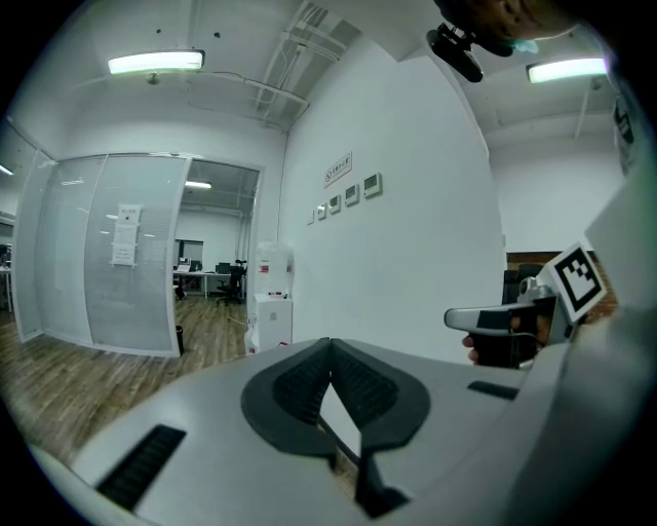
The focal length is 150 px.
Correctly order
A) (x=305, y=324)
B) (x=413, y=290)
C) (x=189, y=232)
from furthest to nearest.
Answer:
(x=189, y=232) → (x=305, y=324) → (x=413, y=290)

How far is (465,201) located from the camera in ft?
1.03

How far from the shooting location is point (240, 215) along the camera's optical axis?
470.8 cm

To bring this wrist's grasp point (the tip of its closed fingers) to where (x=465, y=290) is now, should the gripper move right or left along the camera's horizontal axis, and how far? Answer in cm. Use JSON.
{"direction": "right", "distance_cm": 34.3}

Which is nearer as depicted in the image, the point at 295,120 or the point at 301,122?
the point at 301,122

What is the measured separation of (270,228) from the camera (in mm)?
1806

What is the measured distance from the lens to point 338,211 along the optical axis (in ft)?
2.60

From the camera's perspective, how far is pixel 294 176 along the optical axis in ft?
4.77

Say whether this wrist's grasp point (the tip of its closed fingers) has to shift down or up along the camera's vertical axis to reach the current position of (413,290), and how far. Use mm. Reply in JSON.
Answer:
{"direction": "down", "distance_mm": 30}

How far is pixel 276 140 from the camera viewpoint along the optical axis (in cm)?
189.1

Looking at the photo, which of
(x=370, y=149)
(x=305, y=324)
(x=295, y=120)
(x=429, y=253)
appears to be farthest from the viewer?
(x=295, y=120)

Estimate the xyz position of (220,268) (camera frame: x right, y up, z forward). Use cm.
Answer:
(-339.3, -15.7, 434.0)

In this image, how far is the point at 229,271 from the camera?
4425mm

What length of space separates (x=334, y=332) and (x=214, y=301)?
458.0cm

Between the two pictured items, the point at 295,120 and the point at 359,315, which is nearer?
the point at 359,315

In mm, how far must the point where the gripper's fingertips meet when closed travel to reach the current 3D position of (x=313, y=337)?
950

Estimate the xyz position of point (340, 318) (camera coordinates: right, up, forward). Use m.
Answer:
(0.064, -0.274, 0.739)

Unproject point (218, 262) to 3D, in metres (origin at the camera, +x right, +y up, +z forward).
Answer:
(-3.464, 0.039, 4.326)

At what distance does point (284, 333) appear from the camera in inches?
48.23

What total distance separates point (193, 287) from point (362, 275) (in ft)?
17.58

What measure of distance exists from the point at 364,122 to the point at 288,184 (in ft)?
3.72

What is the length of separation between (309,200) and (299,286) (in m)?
0.65

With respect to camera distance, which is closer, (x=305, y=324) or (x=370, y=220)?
(x=370, y=220)

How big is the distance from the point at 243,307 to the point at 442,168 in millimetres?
4407

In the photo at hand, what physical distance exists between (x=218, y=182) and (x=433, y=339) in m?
4.77

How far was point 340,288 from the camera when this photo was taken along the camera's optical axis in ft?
2.48

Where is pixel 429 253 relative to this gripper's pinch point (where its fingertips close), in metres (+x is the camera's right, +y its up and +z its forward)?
(0.292, 0.084, 0.295)
